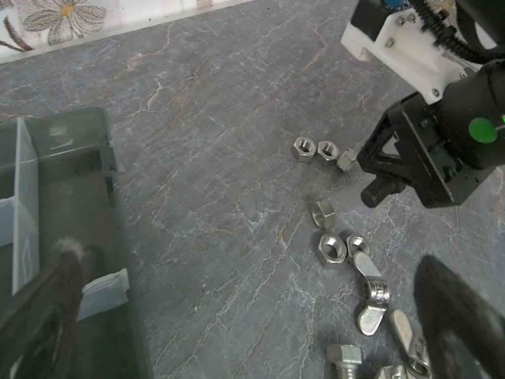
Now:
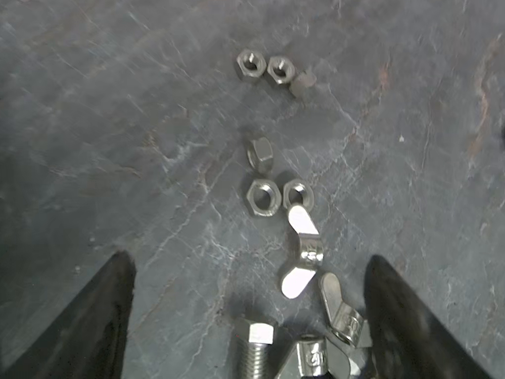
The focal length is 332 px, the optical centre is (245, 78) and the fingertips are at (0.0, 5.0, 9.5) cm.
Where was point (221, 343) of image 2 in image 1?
[316, 375]
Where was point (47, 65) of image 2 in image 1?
[157, 156]
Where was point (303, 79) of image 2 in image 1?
[346, 156]
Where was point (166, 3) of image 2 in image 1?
[235, 108]
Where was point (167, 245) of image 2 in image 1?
[261, 290]
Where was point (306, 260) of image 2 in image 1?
[376, 298]
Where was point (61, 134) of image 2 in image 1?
[172, 205]
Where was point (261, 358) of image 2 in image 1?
[353, 376]
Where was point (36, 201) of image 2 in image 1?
[160, 256]
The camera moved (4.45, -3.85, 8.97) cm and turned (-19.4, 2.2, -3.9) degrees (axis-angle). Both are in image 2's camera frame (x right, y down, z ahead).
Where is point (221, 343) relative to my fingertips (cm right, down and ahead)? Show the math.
In image 1: (316, 375)
Lens distortion: small
Corrected for the turn = (316, 375) rotated by (19.4, -2.2, 3.9) degrees = (277, 217)
Parallax in y = 217 - 343 = -126 px
Pixels from centre = 217 - 78 = 139 px
Depth = (focal length · move down - pixels from centre · move ahead) / parallax = (332 · (-3.85) - 139 · 8.97) / (-126) = (-1278.2 - 1246.83) / (-126) = -2525.03 / (-126) = 20.0 cm
Right of the camera ≈ -1.5 cm
Down from the camera ≈ 15.0 cm
From the fingertips = (right, down, depth) - fingertips = (-1.5, 15.0, 20.0) - (0.0, 5.0, 9.5) = (-1.5, 10.0, 10.5) cm
Between the fingers? no
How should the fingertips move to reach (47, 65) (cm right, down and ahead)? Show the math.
In image 1: (157, 156)
Lens distortion: small
Corrected for the turn = (157, 156) rotated by (19.4, -2.2, 3.9) degrees = (144, 36)
Parallax in x = 144 - 47 = 97 px
Pixels from centre = 144 - 245 = -101 px
Depth = (focal length · move right - pixels from centre · move ahead) / parallax = (332 · 4.45 - (-101) · 8.97) / 97 = (1477.4 - (-905.97)) / 97 = 2383.37 / 97 = 24.6 cm
Right of the camera = (x - centre x) · depth / focal length = (47 - 245) · 24.6 / 332 = -14.7 cm
Down from the camera = (y - centre y) · depth / focal length = (65 - 78) · 24.6 / 332 = -1.0 cm
From the fingertips = (right, down, depth) - fingertips = (-14.7, -1.0, 24.6) - (0.0, 5.0, 9.5) = (-14.7, -6.0, 15.1) cm
Between the fingers? no
